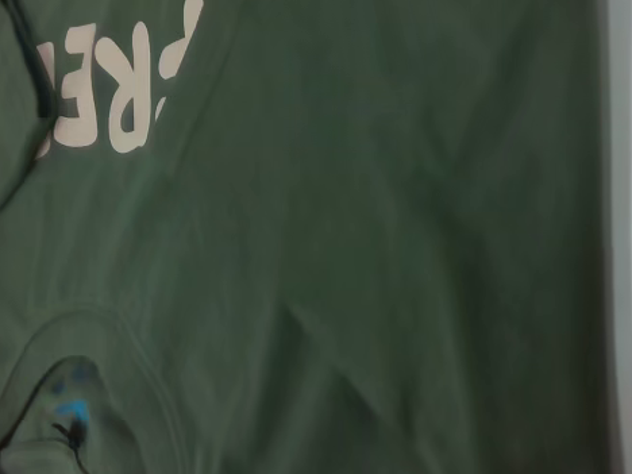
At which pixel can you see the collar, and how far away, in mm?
(83, 443), 349 mm

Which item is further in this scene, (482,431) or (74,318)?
(74,318)

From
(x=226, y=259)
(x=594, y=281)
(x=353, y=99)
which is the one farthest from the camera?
(x=226, y=259)

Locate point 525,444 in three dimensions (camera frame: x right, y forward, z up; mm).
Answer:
(50, 198, -49)

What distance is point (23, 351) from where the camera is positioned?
39.6 cm

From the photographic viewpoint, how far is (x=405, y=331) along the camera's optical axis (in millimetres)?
223

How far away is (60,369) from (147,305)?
7.9 centimetres

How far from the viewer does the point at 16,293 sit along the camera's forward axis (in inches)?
15.85

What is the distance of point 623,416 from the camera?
186mm

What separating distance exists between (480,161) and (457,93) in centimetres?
1.9

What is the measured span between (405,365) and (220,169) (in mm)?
102

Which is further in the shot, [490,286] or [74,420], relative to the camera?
[74,420]

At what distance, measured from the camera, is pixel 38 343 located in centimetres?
38.3

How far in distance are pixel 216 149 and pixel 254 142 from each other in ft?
0.068

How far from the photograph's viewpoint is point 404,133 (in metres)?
0.224

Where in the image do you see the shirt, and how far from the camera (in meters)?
(365, 241), 0.233 meters

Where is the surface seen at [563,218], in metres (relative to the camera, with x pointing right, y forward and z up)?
(0.058, 0.194, 0.004)

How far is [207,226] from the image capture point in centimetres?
28.9

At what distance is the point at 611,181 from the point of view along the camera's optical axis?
18.8 cm
